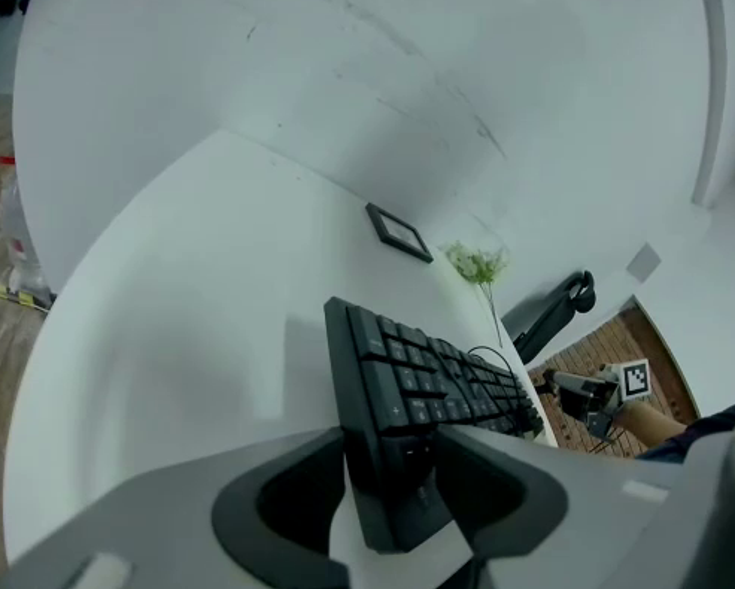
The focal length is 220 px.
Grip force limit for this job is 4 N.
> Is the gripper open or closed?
It's open, with a gap between the two fingers.
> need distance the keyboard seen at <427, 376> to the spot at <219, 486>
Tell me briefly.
Approximately 0.107 m.
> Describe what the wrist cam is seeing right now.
A black keyboard sits on a white surface, with the gripper's dark fingers at its near end. Behind it are a small dark frame and some greenery against a scuffed white wall. On the right, a person's arm is next to another device carrying a square black-and-white marker.
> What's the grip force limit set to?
4 N
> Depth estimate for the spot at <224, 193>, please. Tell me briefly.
Around 0.251 m.
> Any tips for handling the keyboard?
Grip it by the edges, avoid pressing keys, and watch the cable.
